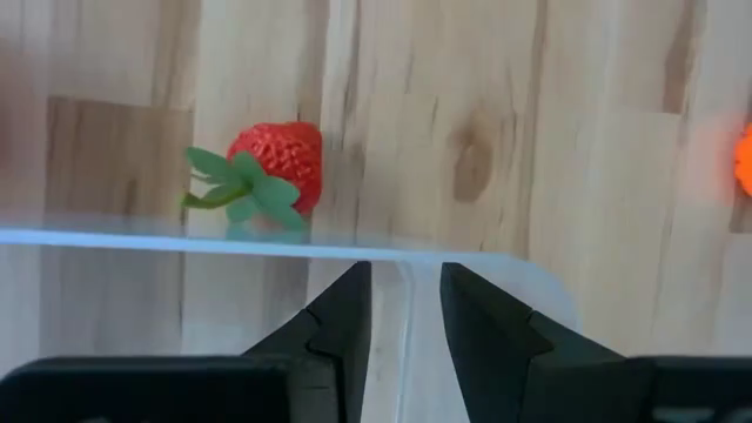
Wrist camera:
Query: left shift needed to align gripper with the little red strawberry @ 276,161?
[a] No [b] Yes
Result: b
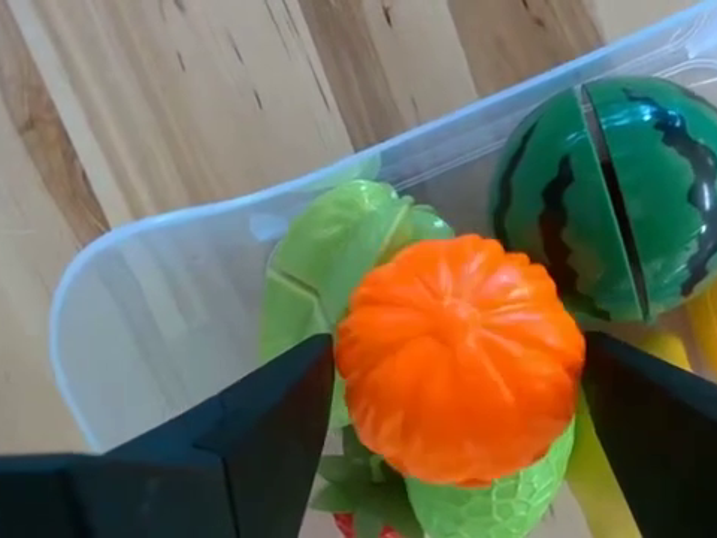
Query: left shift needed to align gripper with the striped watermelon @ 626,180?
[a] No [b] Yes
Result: a
